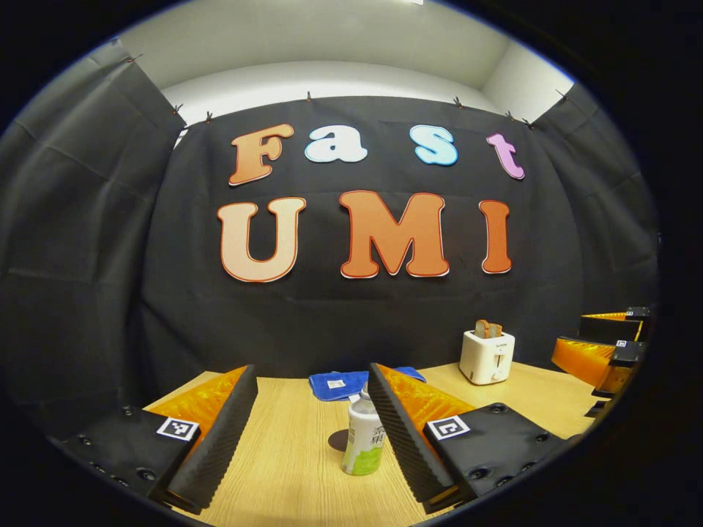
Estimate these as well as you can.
camera range to the white toaster at (487,356) = 55.1 centimetres.
sensor-to-folded blue cloth at (336,384) distance = 61.5 centimetres.
point (429,235) distance from viewpoint = 75.0 centimetres.
camera depth of point (290,204) = 75.1 centimetres.
point (339,383) compared to point (420,238), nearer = Point (339,383).
distance camera to point (354,219) = 73.4 centimetres.
the white toaster at (487,356) to the folded blue cloth at (336,384) straight line = 46.1 centimetres.
